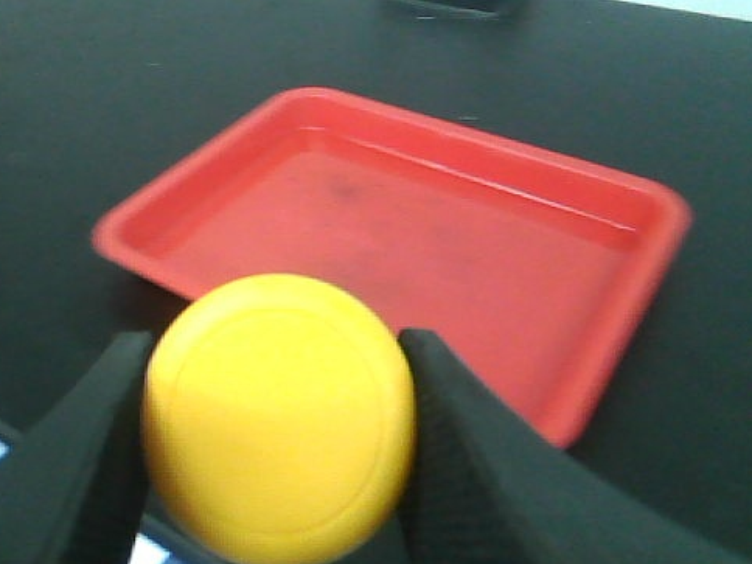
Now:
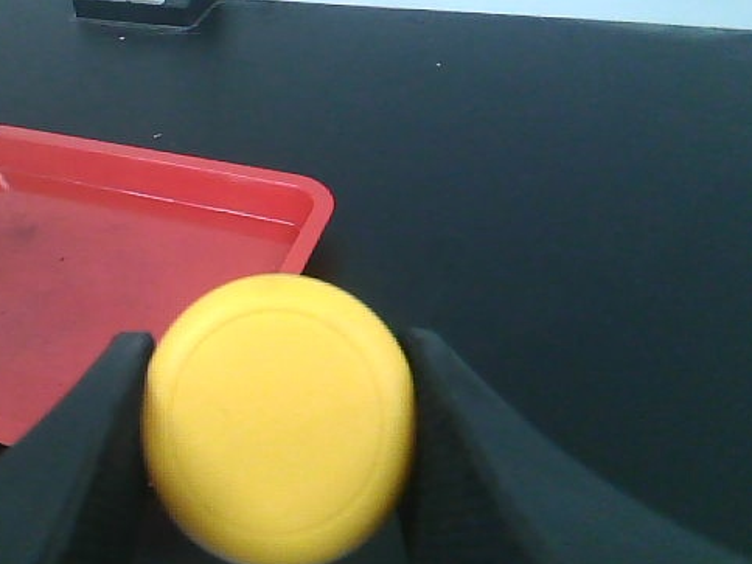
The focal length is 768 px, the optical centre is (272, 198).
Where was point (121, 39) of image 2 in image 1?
[423, 19]
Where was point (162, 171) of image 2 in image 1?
[487, 154]
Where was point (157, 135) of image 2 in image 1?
[474, 118]
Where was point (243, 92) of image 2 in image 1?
[558, 86]
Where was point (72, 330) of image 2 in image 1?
[397, 293]
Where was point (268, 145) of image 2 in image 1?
[590, 144]
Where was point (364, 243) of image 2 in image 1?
[712, 264]
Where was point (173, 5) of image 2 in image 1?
out of view
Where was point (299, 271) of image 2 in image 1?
[654, 280]
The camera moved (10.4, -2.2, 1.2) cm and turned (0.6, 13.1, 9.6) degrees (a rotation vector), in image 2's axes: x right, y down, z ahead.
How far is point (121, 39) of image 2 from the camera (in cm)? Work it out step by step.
In image 1: (423, 19)
Lens distortion: small
Without the rotation = (423, 19) rotated by (-0.6, -13.1, -9.6) degrees = (216, 22)
Shift in x = 216 - 121 = 95 px
Pixels from centre = 216 - 272 = -56 px
Depth = (focal length × move right - pixels from centre × move ahead) / shift = (768 × 10.4 - (-56) × 1.2) / 95 = (7987.2 - (-67.2)) / 95 = 8054.4 / 95 = 84.8 cm
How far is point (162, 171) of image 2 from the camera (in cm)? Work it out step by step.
In image 1: (487, 154)
Lens distortion: small
Without the rotation = (487, 154) rotated by (-0.6, -13.1, -9.6) degrees = (298, 144)
Shift in x = 298 - 162 = 136 px
Pixels from centre = 298 - 272 = 26 px
Depth = (focal length × move right - pixels from centre × move ahead) / shift = (768 × 10.4 - 26 × 1.2) / 136 = (7987.2 - 31.2) / 136 = 7956 / 136 = 58.5 cm
